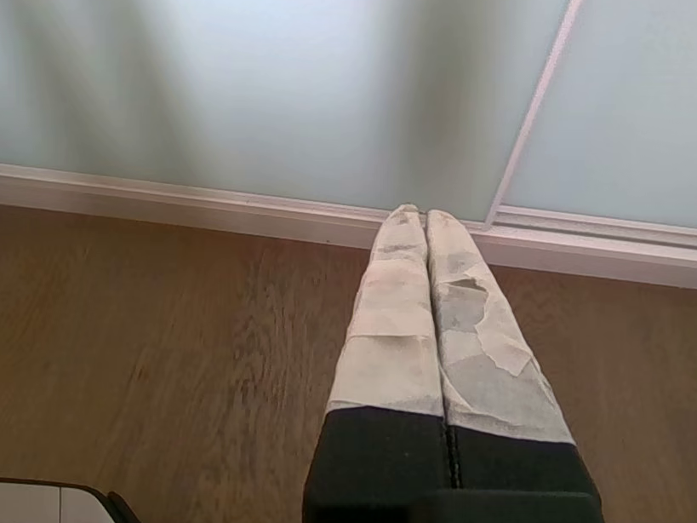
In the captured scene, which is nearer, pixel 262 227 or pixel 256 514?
pixel 256 514

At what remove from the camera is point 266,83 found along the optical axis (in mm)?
673

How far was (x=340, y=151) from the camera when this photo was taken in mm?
750

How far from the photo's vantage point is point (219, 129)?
74.8 cm

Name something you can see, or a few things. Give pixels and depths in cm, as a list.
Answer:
- grained wooden floor (78, 330): 80.6 cm

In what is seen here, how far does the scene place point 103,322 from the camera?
32.04 inches

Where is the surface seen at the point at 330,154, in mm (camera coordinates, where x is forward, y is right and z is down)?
(756, -24, -148)

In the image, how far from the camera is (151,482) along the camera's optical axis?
0.700 metres

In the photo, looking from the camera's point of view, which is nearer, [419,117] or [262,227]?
[419,117]

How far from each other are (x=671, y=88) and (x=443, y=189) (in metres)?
0.309

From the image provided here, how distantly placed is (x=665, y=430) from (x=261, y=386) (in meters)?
0.579

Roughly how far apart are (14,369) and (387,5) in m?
0.684

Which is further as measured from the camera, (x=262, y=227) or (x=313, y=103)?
(x=262, y=227)

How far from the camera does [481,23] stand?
570 millimetres

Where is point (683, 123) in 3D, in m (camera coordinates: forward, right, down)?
(0.637, 0.405, -0.167)

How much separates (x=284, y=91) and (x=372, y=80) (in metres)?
0.112

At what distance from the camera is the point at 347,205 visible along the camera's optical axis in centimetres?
84.0

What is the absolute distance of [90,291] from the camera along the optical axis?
0.840 m
